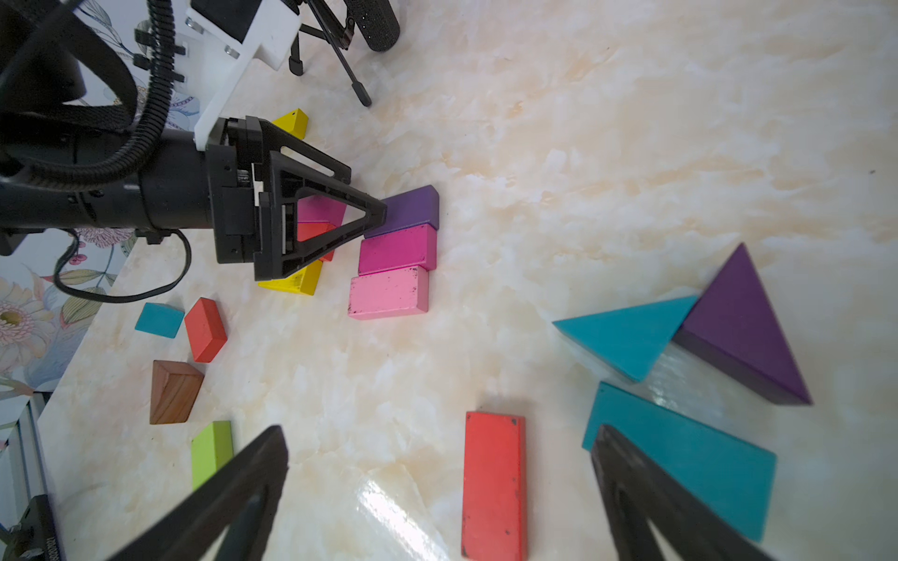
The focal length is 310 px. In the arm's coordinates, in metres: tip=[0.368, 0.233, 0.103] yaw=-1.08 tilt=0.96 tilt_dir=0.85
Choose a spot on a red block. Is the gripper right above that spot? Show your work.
Red block: at (494, 503)
Spot straight below the gripper: (507, 435)
Offset right in the picture ≈ -0.009 m
Offset up in the picture ≈ -0.028 m
Picture right, in the arm's axes = (cos(yaw), sin(yaw)) = (cos(-1.08), sin(-1.08)) = (0.471, -0.882)
Picture up, in the arm's axes = (-sin(yaw), cos(yaw)) = (0.882, 0.471)
Move = offset right * picture right + offset up * picture up = -0.009 * (0.471, -0.882) + (-0.028) * (0.882, 0.471) = (-0.029, -0.005) m
New position = tip + move = (0.368, 0.233) + (-0.029, -0.005) = (0.339, 0.228) m
Length of the move = sqrt((-0.029)^2 + (-0.005)^2) = 0.029 m
Lined up (within 0.02 m)? 0.029 >= 0.02, so no
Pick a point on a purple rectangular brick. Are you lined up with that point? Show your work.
Purple rectangular brick: at (413, 207)
Spot straight below the gripper: (507, 435)
Offset right in the picture ≈ -0.060 m
Offset up in the picture ≈ 0.141 m
Picture right, in the arm's axes = (cos(yaw), sin(yaw)) = (cos(-1.08), sin(-1.08)) = (0.471, -0.882)
Picture up, in the arm's axes = (-sin(yaw), cos(yaw)) = (0.882, 0.471)
Move = offset right * picture right + offset up * picture up = -0.060 * (0.471, -0.882) + 0.141 * (0.882, 0.471) = (0.096, 0.119) m
New position = tip + move = (0.368, 0.233) + (0.096, 0.119) = (0.464, 0.352) m
Length of the move = sqrt(0.096^2 + 0.119^2) = 0.153 m
Lined up (within 0.02 m)? 0.153 >= 0.02, so no
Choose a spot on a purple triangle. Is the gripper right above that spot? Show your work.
Purple triangle: at (731, 332)
Spot straight below the gripper: (507, 435)
Offset right in the picture ≈ 0.094 m
Offset up in the picture ≈ 0.037 m
Picture right, in the arm's axes = (cos(yaw), sin(yaw)) = (cos(-1.08), sin(-1.08)) = (0.471, -0.882)
Picture up, in the arm's axes = (-sin(yaw), cos(yaw)) = (0.882, 0.471)
Move = offset right * picture right + offset up * picture up = 0.094 * (0.471, -0.882) + 0.037 * (0.882, 0.471) = (0.077, -0.065) m
New position = tip + move = (0.368, 0.233) + (0.077, -0.065) = (0.445, 0.168) m
Length of the move = sqrt(0.077^2 + (-0.065)^2) = 0.101 m
Lined up (within 0.02 m)? 0.101 >= 0.02, so no
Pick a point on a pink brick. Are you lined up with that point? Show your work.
Pink brick: at (391, 293)
Spot straight below the gripper: (507, 435)
Offset right in the picture ≈ -0.076 m
Offset up in the picture ≈ 0.080 m
Picture right, in the arm's axes = (cos(yaw), sin(yaw)) = (cos(-1.08), sin(-1.08)) = (0.471, -0.882)
Picture up, in the arm's axes = (-sin(yaw), cos(yaw)) = (0.882, 0.471)
Move = offset right * picture right + offset up * picture up = -0.076 * (0.471, -0.882) + 0.080 * (0.882, 0.471) = (0.035, 0.105) m
New position = tip + move = (0.368, 0.233) + (0.035, 0.105) = (0.403, 0.338) m
Length of the move = sqrt(0.035^2 + 0.105^2) = 0.111 m
Lined up (within 0.02 m)? 0.111 >= 0.02, so no
